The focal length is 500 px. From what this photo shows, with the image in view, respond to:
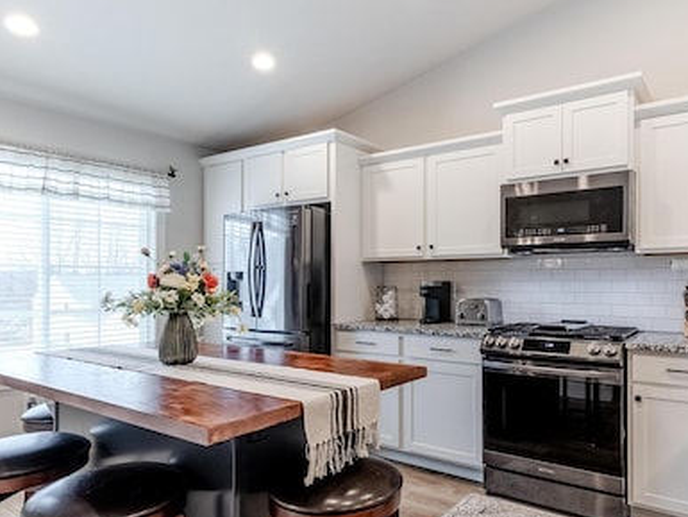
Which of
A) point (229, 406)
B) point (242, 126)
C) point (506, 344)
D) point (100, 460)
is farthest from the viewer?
point (242, 126)

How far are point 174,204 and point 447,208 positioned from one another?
247 cm

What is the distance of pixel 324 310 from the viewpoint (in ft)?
12.2

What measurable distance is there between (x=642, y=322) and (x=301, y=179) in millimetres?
2619

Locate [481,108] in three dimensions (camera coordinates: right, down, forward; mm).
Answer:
(1036, -1112, 3664)

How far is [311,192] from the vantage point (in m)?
3.92

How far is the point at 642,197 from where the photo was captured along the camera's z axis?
2.63 meters

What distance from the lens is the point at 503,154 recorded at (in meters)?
3.09

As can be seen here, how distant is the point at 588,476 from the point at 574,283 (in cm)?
122

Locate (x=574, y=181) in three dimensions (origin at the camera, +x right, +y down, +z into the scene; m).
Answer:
(1.34, -0.44, 2.77)

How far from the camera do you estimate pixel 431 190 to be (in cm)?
358

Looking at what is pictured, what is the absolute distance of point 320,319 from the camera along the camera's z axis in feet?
12.2

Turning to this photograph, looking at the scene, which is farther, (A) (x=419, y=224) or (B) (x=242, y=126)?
(B) (x=242, y=126)

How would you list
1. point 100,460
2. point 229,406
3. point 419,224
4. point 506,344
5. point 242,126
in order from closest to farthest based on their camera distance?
point 229,406 < point 100,460 < point 506,344 < point 419,224 < point 242,126

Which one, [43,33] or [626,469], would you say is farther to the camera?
[43,33]

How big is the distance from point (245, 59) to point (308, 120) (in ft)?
3.19

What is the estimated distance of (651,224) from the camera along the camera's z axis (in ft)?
8.52

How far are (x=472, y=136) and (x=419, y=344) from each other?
4.75 feet

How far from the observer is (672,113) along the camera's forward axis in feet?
8.29

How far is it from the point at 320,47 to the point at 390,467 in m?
2.84

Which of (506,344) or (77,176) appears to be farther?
(77,176)

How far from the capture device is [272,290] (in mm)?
3952

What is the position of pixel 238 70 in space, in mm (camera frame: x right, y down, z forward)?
(-708, -1307, 3693)
